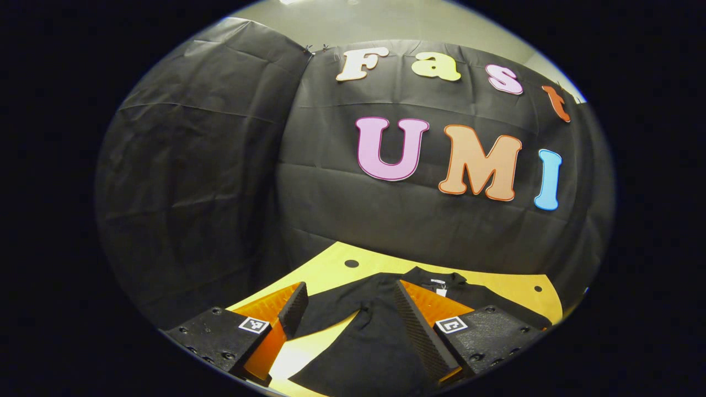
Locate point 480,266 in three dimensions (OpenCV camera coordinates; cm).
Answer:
(60.6, 35.5, 60.8)

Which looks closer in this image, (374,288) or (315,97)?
(374,288)

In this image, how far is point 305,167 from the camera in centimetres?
87.6

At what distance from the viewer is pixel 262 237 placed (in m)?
0.835

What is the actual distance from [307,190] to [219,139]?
0.523m

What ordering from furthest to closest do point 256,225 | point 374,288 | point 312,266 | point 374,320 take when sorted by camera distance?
point 256,225 > point 312,266 > point 374,288 > point 374,320

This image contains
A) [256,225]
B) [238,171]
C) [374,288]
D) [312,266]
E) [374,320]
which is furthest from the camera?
[256,225]

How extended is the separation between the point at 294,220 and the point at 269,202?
0.180m

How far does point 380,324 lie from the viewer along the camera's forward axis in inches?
11.98

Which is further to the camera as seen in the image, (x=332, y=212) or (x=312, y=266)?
(x=332, y=212)

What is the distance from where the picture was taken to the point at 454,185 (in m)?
0.621

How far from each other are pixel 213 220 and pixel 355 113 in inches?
33.45

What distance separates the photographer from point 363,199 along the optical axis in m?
0.768

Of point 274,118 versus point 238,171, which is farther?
point 274,118

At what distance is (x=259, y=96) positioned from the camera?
647mm

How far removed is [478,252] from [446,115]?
712 millimetres

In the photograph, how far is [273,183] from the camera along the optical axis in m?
0.910

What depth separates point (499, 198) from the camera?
21.82 inches

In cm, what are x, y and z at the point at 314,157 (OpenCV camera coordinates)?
(-19.7, -25.3, 86.2)

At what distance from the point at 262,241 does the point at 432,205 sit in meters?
0.862

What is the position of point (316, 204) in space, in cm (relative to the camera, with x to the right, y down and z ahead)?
(-18.1, 2.1, 86.1)

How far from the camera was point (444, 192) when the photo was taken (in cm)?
64.1

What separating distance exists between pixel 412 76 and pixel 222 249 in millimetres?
1283
